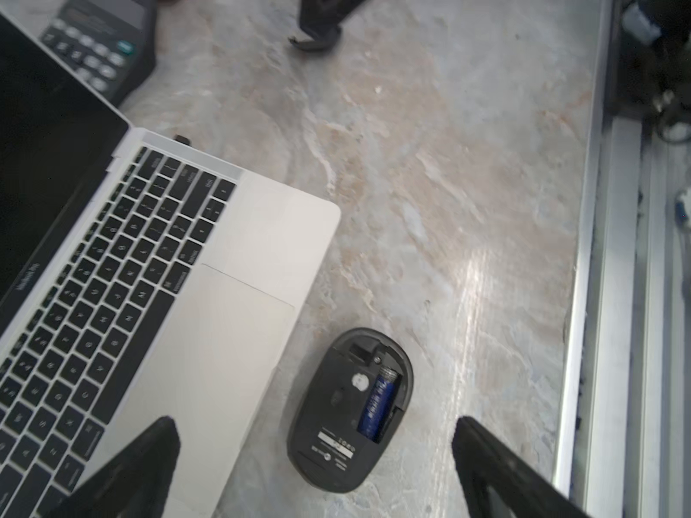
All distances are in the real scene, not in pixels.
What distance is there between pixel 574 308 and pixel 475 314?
71mm

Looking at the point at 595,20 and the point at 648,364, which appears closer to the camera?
the point at 648,364

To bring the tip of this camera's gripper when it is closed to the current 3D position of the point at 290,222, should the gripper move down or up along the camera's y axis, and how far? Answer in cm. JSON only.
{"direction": "up", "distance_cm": 8.0}

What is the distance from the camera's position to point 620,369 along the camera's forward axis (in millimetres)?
218

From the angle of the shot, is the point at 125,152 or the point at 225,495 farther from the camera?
the point at 125,152

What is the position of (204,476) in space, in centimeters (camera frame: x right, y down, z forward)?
(-9.4, 13.6, 18.2)

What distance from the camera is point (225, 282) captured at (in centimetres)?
21.8

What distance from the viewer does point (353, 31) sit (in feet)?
0.997

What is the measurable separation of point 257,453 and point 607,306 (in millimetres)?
269

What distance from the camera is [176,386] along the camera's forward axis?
195mm

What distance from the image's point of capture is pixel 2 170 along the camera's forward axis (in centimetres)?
18.8

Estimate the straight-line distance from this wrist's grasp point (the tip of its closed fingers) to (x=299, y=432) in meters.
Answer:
0.097

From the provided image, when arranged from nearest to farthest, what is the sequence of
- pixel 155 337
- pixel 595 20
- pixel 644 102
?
pixel 155 337, pixel 644 102, pixel 595 20

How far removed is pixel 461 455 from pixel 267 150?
24.9 centimetres

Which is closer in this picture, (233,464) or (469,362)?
(233,464)

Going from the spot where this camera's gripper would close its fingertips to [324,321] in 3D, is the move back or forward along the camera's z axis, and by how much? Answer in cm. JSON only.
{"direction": "forward", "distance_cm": 12.5}

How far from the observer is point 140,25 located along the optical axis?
260 millimetres

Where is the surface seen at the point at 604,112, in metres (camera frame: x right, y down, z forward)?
(0.224, -0.120, 0.280)

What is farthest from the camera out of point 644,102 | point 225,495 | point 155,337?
point 644,102

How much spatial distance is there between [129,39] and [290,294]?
27.9cm

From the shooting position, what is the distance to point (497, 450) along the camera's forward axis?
3.08 inches

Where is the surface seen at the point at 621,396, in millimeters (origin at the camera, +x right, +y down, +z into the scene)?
(183, 87, 213)

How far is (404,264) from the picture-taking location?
234 mm

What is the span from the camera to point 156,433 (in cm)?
7.8

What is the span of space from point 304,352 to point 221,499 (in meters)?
0.103

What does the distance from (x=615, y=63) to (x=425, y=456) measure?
1.150 feet

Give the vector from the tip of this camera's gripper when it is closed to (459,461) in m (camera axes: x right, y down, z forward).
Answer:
(0.046, 0.009, 0.003)
